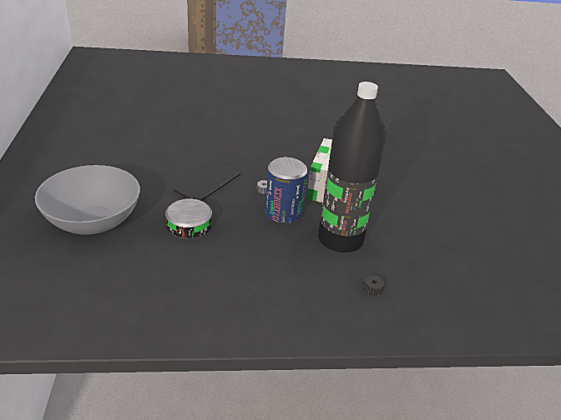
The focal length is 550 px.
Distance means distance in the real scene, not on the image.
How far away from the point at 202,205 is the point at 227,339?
29.7 centimetres

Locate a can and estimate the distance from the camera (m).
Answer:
[189, 218], 1.001 m

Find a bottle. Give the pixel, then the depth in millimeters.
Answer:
(352, 172), 905 millimeters

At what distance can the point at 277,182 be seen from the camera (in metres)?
1.011

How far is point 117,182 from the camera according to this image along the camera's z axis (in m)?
1.069

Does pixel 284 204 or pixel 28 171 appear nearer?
pixel 284 204

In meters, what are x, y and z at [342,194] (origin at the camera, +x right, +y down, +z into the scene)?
(0.106, -0.026, 0.936)

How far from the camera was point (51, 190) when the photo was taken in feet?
3.357

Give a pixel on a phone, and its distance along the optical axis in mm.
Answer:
(207, 181), 1148 mm

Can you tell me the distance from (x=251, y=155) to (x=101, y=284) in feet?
1.599

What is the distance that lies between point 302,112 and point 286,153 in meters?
0.217

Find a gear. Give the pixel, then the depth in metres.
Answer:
(373, 285), 0.922 metres

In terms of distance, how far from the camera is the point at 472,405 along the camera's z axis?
160.4 cm

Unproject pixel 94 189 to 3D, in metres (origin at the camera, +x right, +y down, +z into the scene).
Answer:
(-0.359, -0.040, 1.072)

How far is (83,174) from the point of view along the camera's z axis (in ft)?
3.491

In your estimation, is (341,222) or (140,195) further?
(140,195)

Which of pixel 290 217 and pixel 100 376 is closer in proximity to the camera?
pixel 290 217

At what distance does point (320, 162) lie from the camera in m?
1.105

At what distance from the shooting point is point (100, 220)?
936 millimetres

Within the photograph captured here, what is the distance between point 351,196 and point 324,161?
0.194 m

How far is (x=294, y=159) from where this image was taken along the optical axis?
104.9 cm
